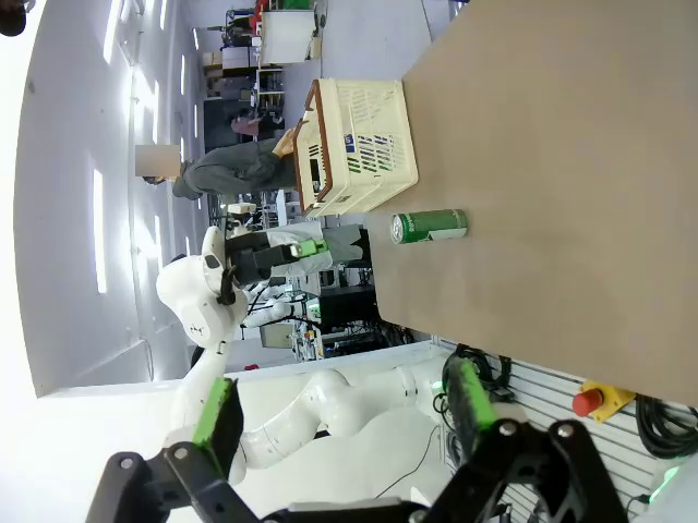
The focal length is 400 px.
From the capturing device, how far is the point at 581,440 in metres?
0.09

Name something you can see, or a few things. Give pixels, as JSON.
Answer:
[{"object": "can", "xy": [429, 228]}]

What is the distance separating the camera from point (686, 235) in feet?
0.81

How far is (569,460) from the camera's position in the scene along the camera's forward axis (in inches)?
3.19

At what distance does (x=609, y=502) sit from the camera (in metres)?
0.07

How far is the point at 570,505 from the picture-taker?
0.239ft
